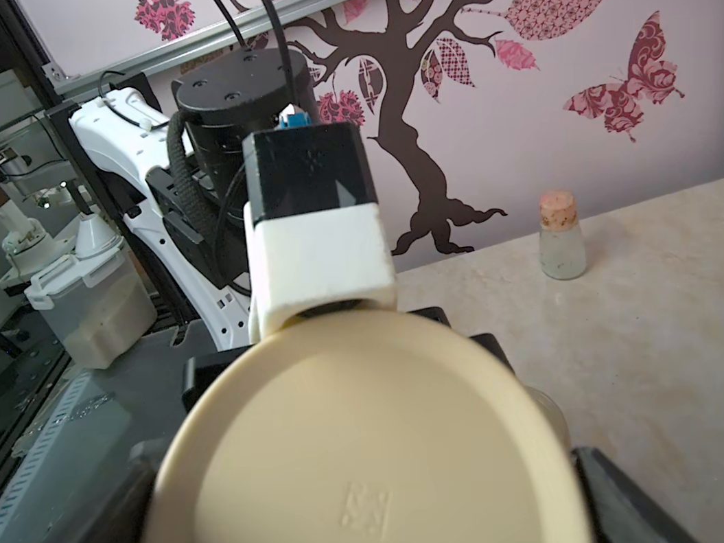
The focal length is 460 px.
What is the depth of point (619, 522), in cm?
8.0
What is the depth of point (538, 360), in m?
0.578
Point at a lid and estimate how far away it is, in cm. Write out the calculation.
Location: (366, 506)
Opposite edges: (158, 477), (576, 477)
Size in pixels = 576 - 158 = 418 px
True size ≈ 7.8 cm
Distance = focal length · true size / size in pixels = 460 · 7.8 / 418 = 8.6 cm
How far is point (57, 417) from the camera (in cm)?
77.2
